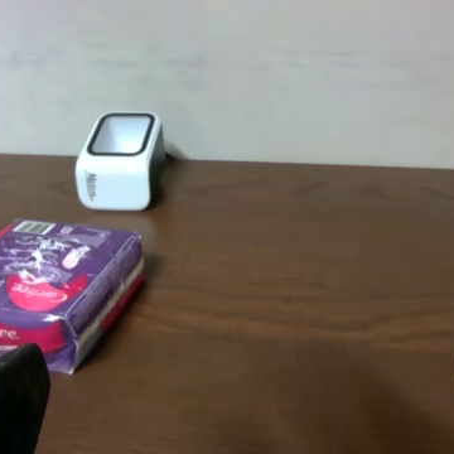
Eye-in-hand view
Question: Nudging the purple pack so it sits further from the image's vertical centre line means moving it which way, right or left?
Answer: left

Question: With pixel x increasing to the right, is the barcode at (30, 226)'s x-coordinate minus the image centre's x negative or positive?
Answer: negative

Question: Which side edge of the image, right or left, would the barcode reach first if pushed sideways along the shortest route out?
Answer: left

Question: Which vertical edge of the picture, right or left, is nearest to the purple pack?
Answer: left

